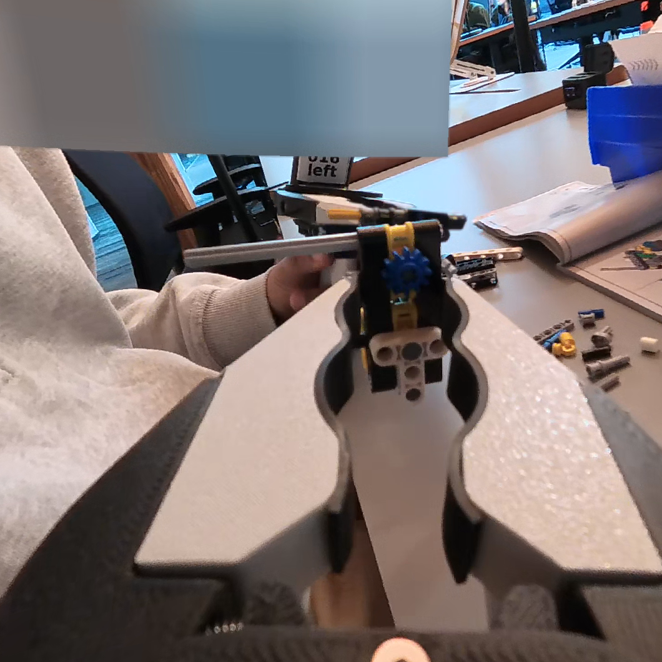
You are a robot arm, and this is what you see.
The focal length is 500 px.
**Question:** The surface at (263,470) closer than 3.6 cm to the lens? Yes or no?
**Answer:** No.

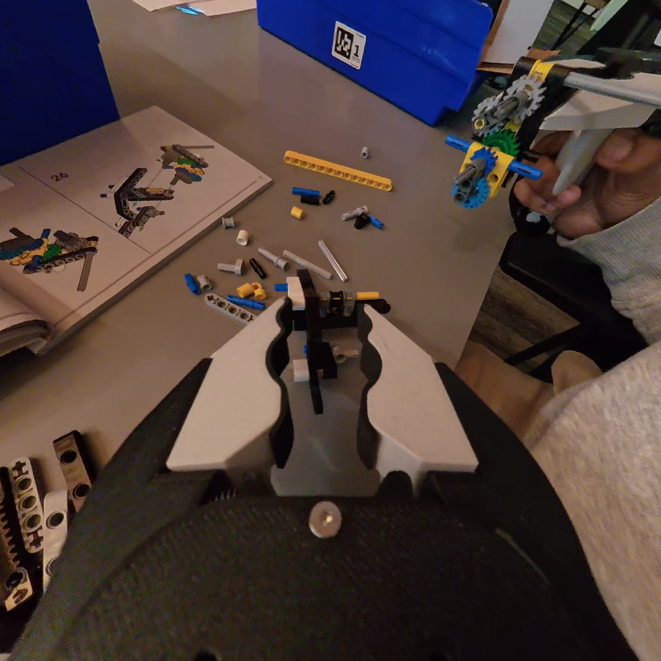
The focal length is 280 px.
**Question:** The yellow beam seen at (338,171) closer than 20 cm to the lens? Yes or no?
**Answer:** No.

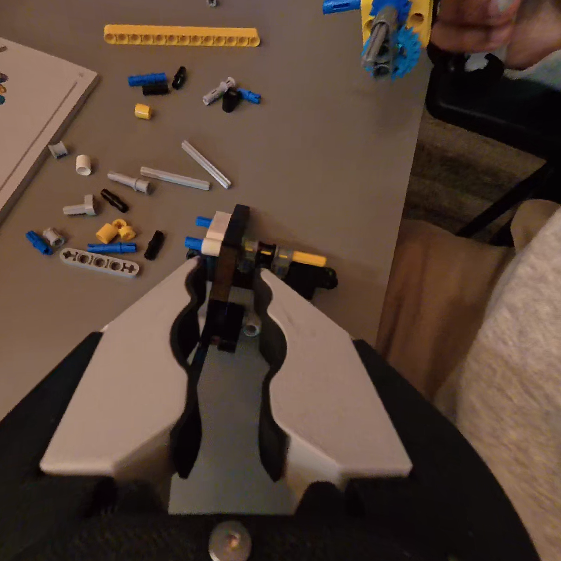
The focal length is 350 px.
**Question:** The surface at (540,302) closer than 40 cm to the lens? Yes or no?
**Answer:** Yes.

